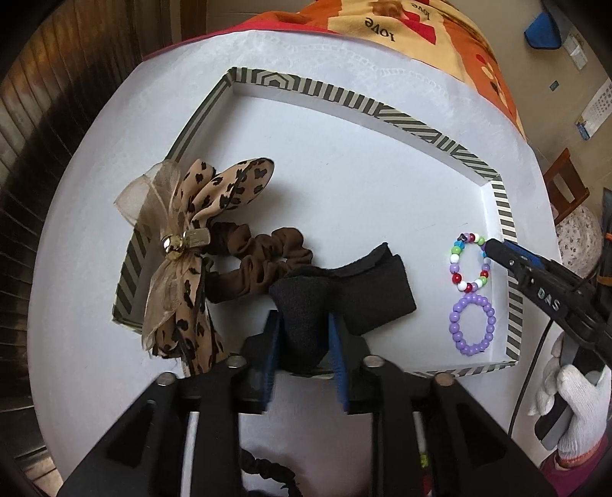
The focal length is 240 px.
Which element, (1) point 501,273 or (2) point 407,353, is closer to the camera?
(2) point 407,353

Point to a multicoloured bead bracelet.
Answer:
[471, 264]

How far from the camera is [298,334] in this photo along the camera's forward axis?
0.356ft

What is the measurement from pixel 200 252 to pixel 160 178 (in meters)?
0.050

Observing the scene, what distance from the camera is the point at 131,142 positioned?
0.157 m

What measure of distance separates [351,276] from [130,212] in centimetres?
13.6

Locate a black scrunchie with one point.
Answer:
(268, 470)

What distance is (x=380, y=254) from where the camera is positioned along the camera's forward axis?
5.93 inches

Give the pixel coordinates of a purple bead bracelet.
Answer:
[474,325]

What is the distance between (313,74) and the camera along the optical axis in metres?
0.198

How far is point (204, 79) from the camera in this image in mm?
181

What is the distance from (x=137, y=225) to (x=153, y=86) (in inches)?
8.05

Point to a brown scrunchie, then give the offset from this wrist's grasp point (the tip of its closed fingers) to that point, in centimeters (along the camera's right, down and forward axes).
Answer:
(260, 260), offset (-2.5, -3.3, 0.1)

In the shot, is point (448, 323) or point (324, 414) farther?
point (448, 323)

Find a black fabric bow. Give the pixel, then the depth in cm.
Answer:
(344, 294), 13.4 cm

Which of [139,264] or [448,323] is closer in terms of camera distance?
[139,264]

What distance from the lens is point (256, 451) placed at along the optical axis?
0.116 m

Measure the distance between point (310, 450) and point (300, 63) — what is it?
0.355 m

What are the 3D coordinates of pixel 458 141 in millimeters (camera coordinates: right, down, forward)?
(200, -151, 233)

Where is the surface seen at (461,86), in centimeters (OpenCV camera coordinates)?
(23.5, -25.6, 22.5)

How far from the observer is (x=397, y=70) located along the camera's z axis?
8.38 inches

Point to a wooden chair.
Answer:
[566, 184]

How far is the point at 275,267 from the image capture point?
0.132 m
